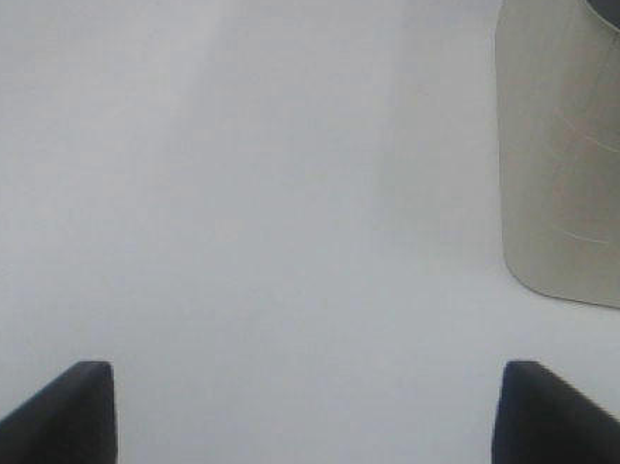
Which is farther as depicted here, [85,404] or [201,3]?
[201,3]

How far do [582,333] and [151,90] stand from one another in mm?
350

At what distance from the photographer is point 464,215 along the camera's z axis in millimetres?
479

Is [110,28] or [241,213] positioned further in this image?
[110,28]

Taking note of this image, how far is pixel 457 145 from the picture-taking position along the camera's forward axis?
0.524m

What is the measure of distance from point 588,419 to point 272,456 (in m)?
0.285

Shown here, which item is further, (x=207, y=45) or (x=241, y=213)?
(x=207, y=45)

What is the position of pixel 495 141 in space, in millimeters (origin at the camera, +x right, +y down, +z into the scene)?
(139, -68, 529)

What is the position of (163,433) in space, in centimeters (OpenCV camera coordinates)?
(-7.5, 10.4, 36.4)

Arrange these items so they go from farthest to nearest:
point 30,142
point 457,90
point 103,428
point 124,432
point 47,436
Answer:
1. point 457,90
2. point 30,142
3. point 124,432
4. point 103,428
5. point 47,436

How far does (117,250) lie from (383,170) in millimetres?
192

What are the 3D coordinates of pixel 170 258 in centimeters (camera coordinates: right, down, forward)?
(-8.7, 1.6, 43.8)

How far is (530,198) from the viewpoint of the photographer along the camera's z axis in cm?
40.3

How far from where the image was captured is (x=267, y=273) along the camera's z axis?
17.13 inches

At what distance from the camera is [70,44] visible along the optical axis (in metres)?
0.569

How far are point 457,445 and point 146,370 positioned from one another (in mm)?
171

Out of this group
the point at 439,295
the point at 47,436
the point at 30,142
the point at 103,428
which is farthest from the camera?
the point at 30,142

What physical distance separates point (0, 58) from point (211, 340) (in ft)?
1.015

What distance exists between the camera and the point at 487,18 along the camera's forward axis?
636mm

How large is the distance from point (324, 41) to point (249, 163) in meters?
0.161

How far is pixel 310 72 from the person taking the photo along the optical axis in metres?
0.568

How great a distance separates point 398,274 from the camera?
0.442 metres

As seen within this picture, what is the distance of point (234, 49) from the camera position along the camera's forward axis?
58.0 cm
